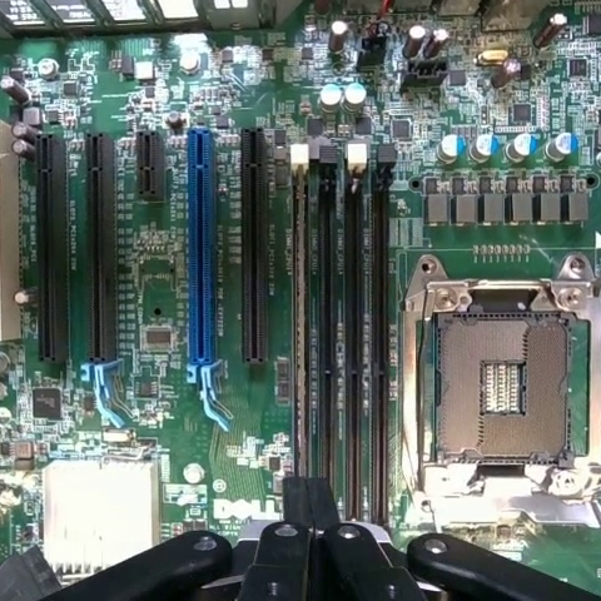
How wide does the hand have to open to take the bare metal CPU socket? 5 centimeters
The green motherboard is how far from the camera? 19 centimeters
